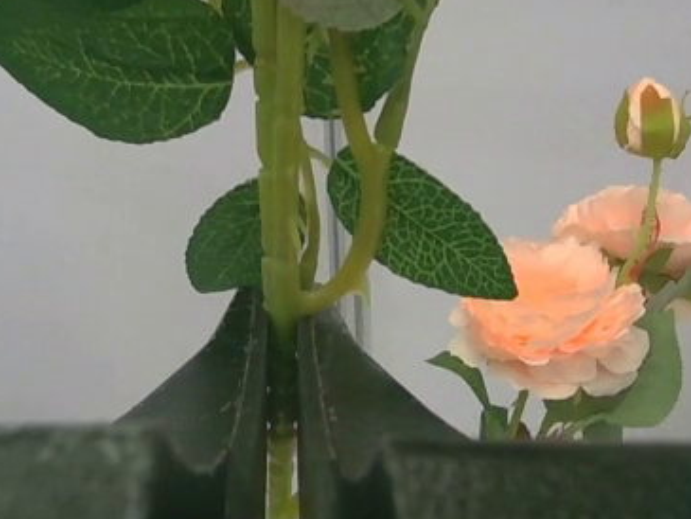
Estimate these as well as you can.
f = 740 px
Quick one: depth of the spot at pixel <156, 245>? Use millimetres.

621 millimetres

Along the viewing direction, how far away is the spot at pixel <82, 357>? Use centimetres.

60.6 centimetres

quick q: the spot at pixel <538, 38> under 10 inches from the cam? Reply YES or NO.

NO

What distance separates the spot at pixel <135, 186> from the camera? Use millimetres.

598 millimetres

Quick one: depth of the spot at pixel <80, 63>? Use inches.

4.2 inches

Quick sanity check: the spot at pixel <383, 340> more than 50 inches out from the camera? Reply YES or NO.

NO

